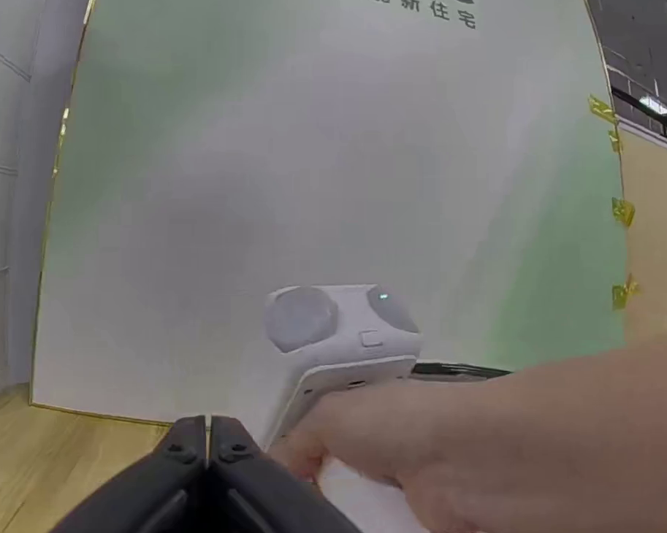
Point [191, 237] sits 569 millimeters from the camera.
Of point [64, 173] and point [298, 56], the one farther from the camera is point [298, 56].
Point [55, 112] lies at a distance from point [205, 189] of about 248 millimeters.
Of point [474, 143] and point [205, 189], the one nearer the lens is point [205, 189].
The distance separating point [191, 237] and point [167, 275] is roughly 66 millimeters.
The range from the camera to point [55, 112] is 460 millimeters.
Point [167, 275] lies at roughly 560 millimeters from the camera.
